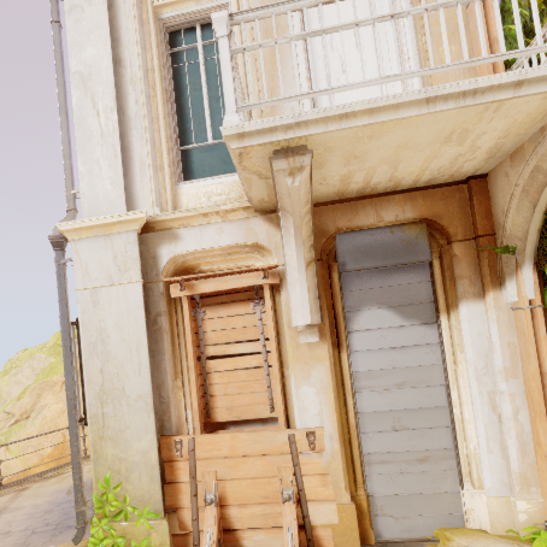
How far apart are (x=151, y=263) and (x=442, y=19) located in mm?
4180

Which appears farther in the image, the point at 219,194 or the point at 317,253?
the point at 219,194

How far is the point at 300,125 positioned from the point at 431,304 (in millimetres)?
3092

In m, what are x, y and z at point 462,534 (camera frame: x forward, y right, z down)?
(4.61, 2.31, 3.22)

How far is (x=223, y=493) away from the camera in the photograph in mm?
4876

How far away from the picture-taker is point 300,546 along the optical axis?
15.3ft

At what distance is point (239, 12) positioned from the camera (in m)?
3.81

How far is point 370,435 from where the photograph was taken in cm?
511

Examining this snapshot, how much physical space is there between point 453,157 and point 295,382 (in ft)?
10.6

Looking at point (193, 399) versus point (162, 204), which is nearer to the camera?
point (193, 399)

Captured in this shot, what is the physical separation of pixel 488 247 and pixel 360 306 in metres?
1.62

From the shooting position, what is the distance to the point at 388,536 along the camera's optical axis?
4.89m

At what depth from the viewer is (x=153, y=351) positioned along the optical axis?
17.4 ft

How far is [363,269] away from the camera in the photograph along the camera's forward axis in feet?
17.7

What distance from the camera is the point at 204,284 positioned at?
5.33 meters

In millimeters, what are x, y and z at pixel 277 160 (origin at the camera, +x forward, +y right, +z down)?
(3727, 21, -1017)

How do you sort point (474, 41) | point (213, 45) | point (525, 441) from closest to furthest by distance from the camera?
point (525, 441)
point (474, 41)
point (213, 45)

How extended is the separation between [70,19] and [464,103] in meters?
5.80

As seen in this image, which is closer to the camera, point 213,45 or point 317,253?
point 317,253

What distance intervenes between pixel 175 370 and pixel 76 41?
5.13m

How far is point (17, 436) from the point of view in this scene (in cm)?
2525

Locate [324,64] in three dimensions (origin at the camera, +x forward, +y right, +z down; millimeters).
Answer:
(5851, 680, -2876)

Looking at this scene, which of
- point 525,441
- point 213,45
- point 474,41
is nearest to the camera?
point 525,441
